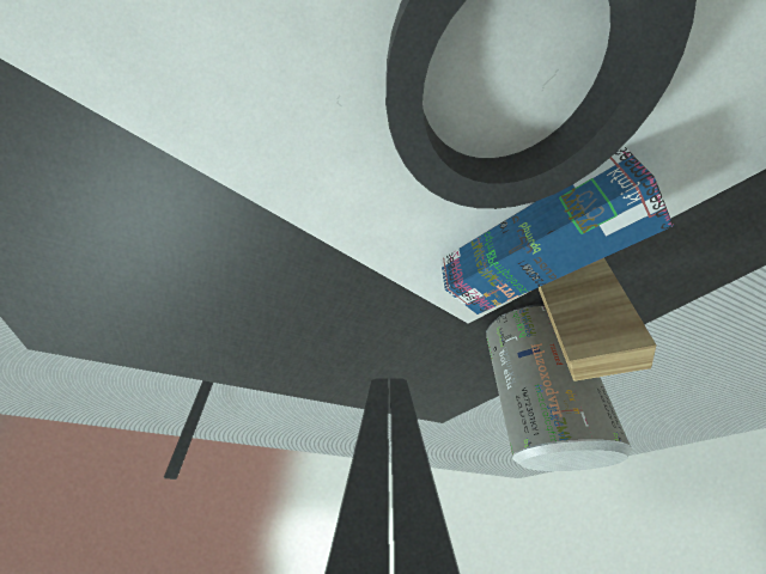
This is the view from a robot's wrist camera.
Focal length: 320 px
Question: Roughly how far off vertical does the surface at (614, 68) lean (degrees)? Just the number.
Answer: 0

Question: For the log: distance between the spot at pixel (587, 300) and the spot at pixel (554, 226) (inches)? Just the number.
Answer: 2.3

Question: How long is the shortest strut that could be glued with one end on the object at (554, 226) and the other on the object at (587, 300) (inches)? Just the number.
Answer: 0.5

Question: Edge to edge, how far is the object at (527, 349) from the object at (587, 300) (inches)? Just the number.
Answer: 0.7

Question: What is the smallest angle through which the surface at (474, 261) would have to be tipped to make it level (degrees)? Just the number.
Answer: 90

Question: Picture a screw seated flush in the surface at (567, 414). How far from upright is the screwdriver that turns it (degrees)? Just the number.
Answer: 90

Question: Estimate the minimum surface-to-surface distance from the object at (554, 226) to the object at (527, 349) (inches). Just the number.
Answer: 2.0

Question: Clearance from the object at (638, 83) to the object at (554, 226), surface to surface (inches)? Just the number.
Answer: 0.7

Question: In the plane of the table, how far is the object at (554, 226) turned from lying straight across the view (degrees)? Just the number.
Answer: 45

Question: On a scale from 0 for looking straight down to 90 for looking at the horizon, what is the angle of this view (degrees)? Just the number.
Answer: 50

